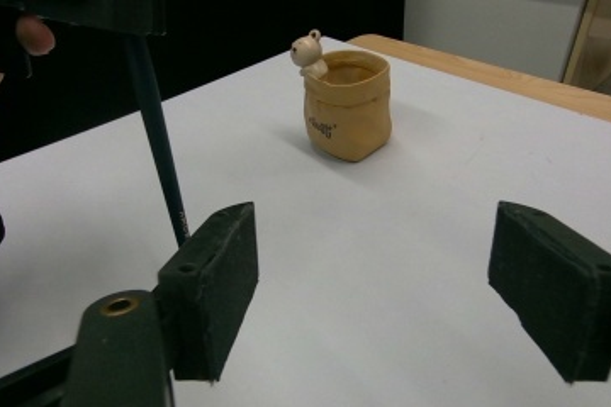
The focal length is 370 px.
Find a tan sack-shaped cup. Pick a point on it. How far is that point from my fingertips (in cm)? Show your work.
Where the fingertips would meet: pixel (371, 231), depth ≈ 11.2 cm
Tan sack-shaped cup: pixel (347, 111), depth ≈ 30.4 cm
Ahead = object depth − fingertip depth = 30.4 − 11.2 = 19.2 cm
Right of the fingertips ≈ -0.4 cm
Down from the fingertips ≈ -8.5 cm
Distance = √(ahead² + right² + down²) = √(19.2² + (-0.4)² + (-8.5)²) = 21.0 cm
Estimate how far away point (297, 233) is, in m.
0.28
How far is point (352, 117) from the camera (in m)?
0.31
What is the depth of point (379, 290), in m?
0.23
